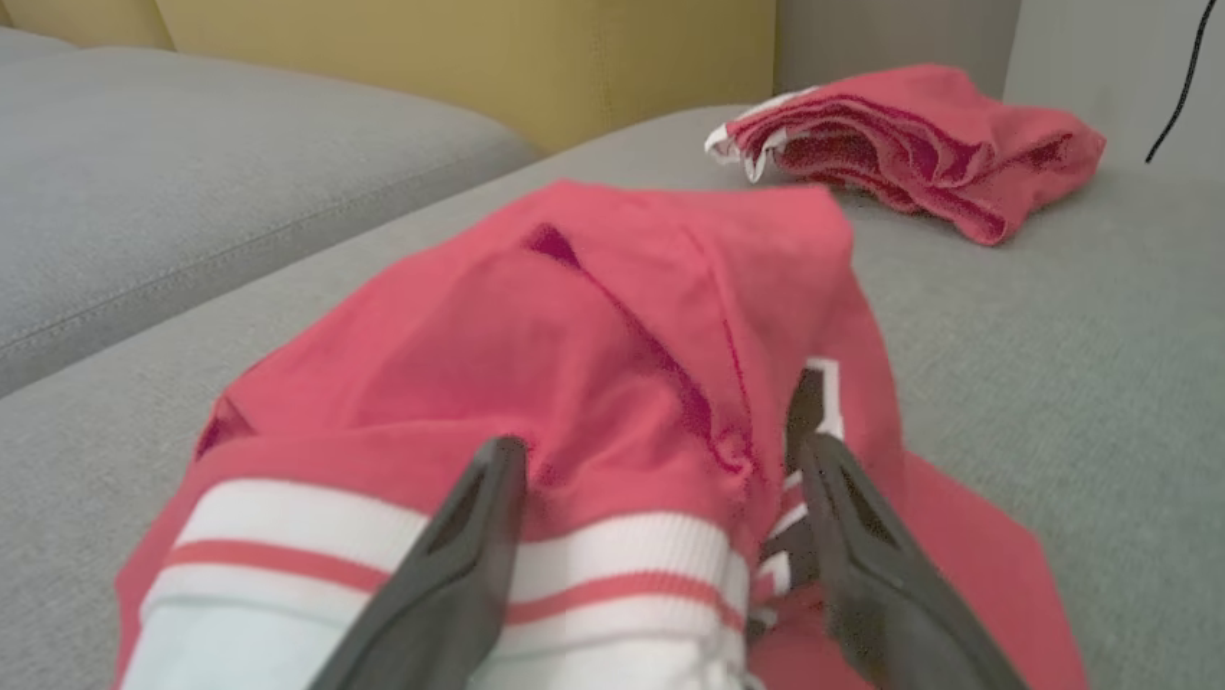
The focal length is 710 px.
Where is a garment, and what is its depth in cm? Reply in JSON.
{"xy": [897, 134], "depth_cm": 32.0}
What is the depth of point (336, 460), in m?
0.100
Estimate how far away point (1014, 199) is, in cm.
33.6
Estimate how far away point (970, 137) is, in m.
0.311
